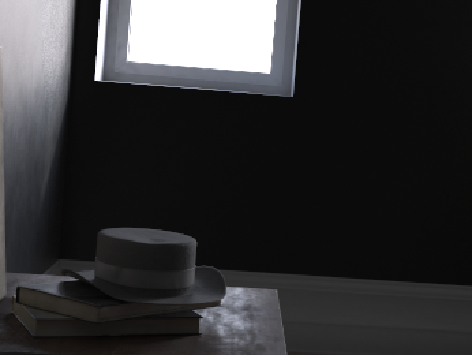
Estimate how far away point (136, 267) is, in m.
1.99
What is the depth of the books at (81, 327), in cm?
199.8
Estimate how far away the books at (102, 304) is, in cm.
201.4
